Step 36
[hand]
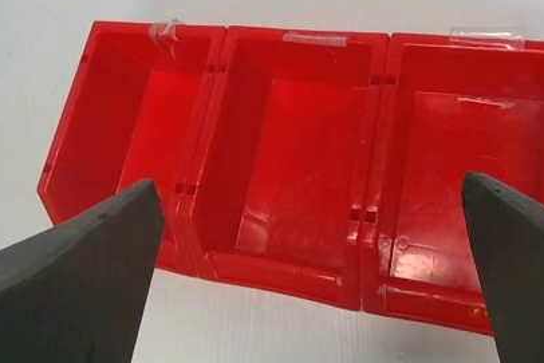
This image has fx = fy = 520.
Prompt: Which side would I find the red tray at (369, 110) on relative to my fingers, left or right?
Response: Right

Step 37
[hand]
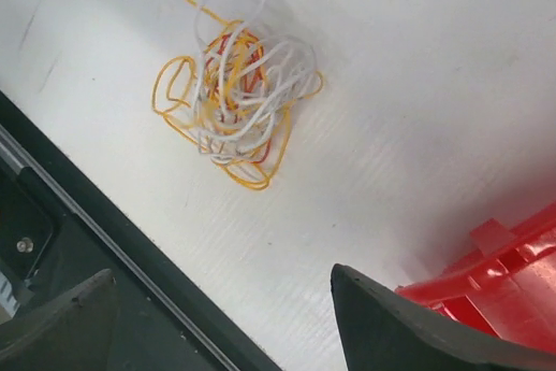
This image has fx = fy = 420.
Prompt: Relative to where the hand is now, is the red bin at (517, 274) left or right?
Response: Right

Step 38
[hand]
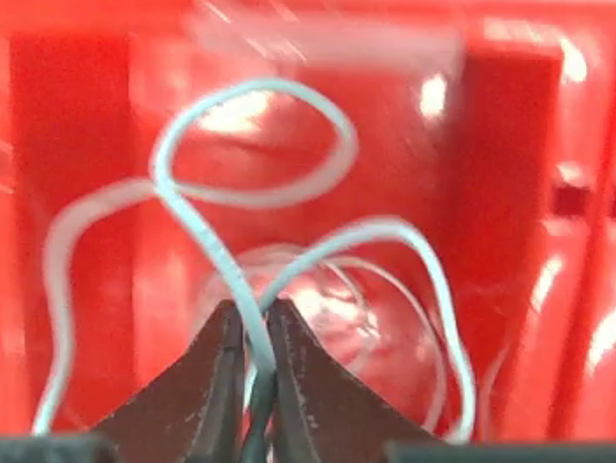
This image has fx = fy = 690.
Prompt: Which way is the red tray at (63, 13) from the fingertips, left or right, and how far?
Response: Left by 34mm

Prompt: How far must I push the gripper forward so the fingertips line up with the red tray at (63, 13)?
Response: Roughly 28mm

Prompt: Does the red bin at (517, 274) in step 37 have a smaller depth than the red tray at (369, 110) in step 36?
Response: Yep

